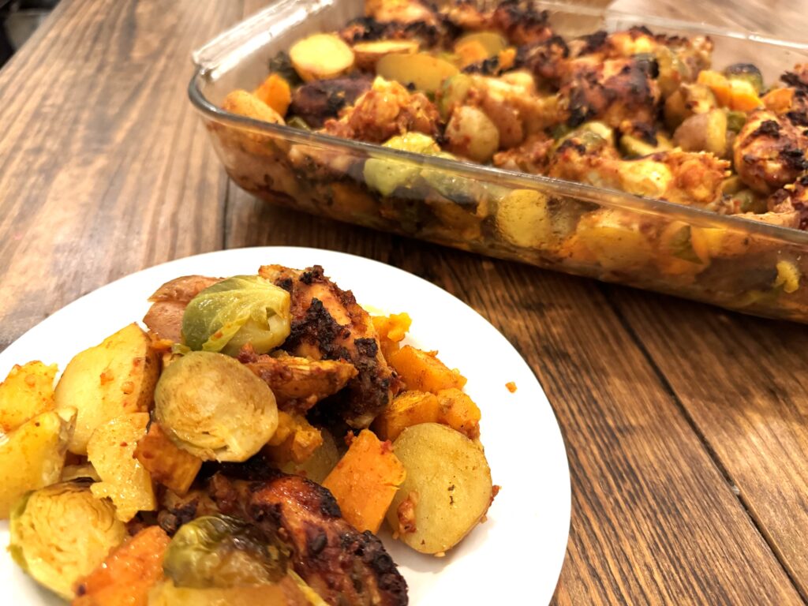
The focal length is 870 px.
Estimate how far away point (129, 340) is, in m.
0.342
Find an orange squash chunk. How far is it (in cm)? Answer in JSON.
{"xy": [366, 480], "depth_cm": 30.9}
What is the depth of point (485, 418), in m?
0.356
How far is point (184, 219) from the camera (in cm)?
52.9
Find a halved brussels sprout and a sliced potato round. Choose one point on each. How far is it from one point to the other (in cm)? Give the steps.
Halved brussels sprout: at (224, 555), depth ≈ 28.1 cm
Sliced potato round: at (439, 487), depth ≈ 31.6 cm
Offset in the image plane ≈ 7.2 cm
Depth offset = 31.6 − 28.1 = 3.5 cm
Straight-line distance = √(offset in the image plane² + depth offset²) = √(7.2² + 3.5²) = 8.0 cm
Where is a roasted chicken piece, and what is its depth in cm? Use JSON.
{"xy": [645, 173], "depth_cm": 43.5}
